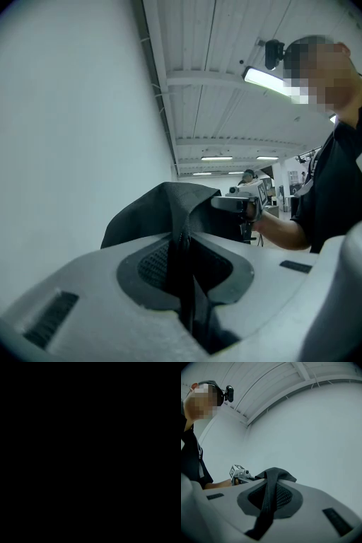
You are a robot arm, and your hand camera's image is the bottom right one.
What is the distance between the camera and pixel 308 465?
347 millimetres

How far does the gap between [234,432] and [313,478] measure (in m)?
1.707

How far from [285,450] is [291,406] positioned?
79.6 centimetres

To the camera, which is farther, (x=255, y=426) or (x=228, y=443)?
(x=255, y=426)

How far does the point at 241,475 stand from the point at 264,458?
0.424 metres

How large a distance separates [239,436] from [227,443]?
14.66 inches

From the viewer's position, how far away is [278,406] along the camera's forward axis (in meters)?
0.946

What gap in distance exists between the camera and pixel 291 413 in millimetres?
642

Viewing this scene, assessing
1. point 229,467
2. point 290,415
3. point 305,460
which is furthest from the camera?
point 229,467

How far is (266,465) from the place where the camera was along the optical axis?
0.601 meters

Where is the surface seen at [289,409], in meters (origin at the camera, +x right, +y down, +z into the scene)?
(0.286, -0.680, 0.696)

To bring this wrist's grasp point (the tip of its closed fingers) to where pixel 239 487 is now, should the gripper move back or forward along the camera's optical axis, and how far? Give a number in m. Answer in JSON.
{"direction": "back", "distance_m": 0.046}

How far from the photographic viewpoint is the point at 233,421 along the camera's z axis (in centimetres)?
118.9

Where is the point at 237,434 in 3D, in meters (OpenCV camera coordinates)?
(-0.912, -0.474, 1.262)

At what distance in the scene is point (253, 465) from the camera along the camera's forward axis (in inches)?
29.56

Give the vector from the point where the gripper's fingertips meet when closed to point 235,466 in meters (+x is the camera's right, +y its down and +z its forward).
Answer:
(-0.193, 0.025, 0.151)

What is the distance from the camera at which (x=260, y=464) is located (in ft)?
2.167

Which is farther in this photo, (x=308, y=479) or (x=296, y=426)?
(x=296, y=426)

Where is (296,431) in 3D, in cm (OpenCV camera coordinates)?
(25.9, -22.2, 51.4)

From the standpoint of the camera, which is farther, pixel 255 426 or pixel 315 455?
pixel 255 426

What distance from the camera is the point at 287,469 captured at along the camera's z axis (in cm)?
43.6

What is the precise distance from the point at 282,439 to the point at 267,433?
334 millimetres

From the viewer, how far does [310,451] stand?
36.8 centimetres

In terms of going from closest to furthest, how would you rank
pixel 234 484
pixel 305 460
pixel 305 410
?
1. pixel 234 484
2. pixel 305 460
3. pixel 305 410

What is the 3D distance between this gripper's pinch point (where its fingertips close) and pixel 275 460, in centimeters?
44.5

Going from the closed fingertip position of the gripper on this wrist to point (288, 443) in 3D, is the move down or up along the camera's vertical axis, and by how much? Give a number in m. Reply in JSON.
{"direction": "up", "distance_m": 0.140}

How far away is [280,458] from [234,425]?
5.040 feet
